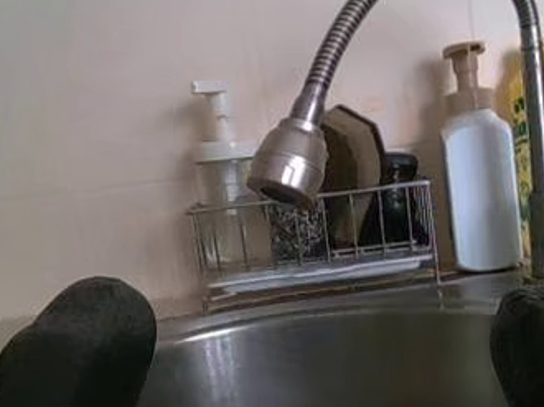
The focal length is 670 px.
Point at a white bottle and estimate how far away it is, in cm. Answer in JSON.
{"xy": [478, 137], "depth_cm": 53.3}
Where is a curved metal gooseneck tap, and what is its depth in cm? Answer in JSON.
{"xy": [287, 170], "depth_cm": 35.2}
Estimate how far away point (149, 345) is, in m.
0.098
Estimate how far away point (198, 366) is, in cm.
50.2
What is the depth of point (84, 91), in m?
0.595
